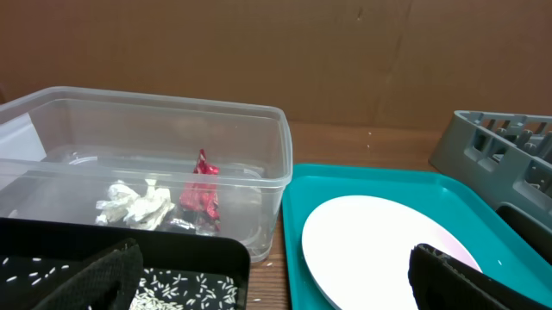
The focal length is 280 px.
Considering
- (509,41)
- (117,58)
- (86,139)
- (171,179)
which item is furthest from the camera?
(509,41)

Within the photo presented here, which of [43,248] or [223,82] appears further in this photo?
[223,82]

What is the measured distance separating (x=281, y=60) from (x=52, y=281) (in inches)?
21.63

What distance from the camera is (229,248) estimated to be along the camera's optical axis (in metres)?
0.25

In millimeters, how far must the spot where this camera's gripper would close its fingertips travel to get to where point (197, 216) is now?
177

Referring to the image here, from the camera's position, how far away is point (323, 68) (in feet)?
1.89

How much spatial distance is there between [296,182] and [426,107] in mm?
411

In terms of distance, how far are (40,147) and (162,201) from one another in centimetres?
22.5

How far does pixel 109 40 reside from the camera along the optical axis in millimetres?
524

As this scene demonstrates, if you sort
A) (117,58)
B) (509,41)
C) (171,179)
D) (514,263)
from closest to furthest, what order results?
1. (171,179)
2. (514,263)
3. (117,58)
4. (509,41)

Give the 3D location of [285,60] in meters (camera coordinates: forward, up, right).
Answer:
(0.564, 0.192, 0.018)

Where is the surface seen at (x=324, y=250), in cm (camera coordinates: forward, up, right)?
(29.9, -10.1, 5.1)

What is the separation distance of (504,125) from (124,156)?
672 millimetres

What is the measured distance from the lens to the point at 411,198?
0.42m

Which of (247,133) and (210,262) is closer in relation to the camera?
(210,262)

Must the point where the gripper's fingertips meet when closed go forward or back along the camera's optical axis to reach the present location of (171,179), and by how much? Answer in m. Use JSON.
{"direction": "forward", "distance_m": 0.137}

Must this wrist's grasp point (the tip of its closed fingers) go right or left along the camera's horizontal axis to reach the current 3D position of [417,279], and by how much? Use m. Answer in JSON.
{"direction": "right", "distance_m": 0.047}

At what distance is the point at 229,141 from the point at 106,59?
340 mm

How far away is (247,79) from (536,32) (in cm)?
61.0

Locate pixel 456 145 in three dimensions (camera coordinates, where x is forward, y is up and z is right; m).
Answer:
(0.484, 0.017, 0.313)

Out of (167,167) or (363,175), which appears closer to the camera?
(167,167)

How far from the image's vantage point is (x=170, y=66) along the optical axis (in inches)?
21.88

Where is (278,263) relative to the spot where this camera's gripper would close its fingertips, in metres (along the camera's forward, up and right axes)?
(0.198, -0.080, 0.002)

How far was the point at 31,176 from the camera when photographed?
22.6 cm

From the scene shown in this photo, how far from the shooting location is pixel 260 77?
1.896 feet

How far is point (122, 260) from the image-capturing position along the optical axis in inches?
3.29

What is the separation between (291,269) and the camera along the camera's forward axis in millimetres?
274
